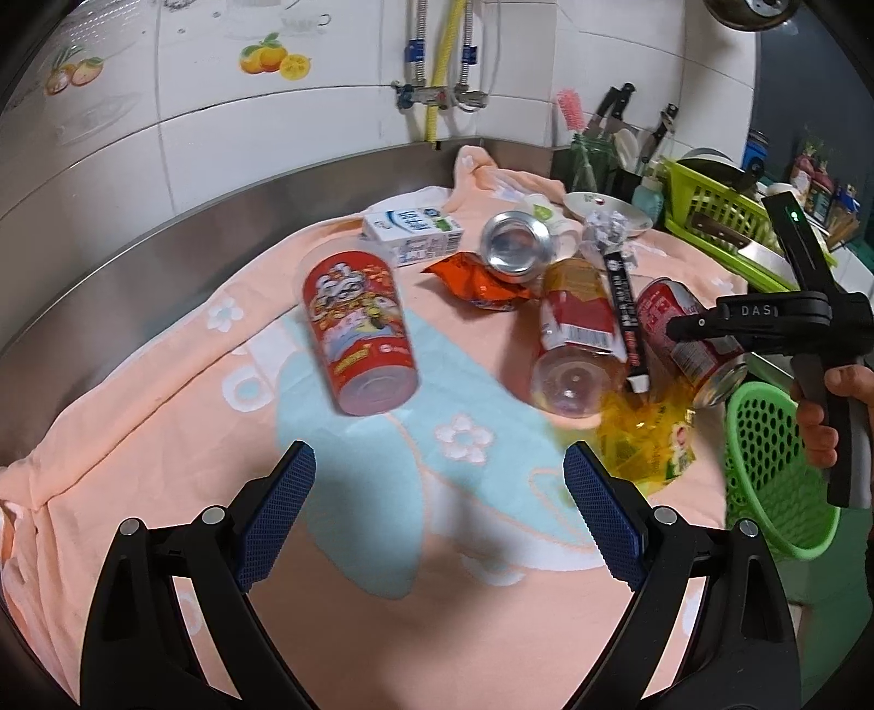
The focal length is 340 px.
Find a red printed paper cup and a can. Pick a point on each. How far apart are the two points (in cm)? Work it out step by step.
Red printed paper cup: pixel (358, 333), depth ≈ 20.2 cm
Can: pixel (683, 339), depth ≈ 20.8 cm
Difference in the image plane ≈ 23.5 cm
Depth difference = 20.8 − 20.2 = 0.6 cm
Distance = √(difference in the image plane² + depth difference²) = √(23.5² + 0.6²) = 23.5 cm
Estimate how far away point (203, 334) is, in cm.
25.6
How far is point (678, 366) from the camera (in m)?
0.21
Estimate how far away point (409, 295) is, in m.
0.34
